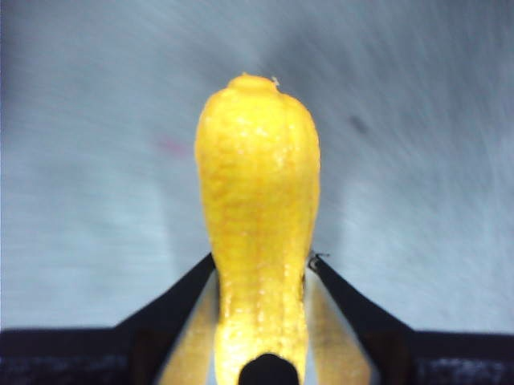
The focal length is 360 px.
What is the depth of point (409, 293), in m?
0.188
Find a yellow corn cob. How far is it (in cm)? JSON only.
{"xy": [255, 146], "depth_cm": 10.9}
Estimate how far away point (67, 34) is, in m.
0.195
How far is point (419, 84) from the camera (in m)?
0.170
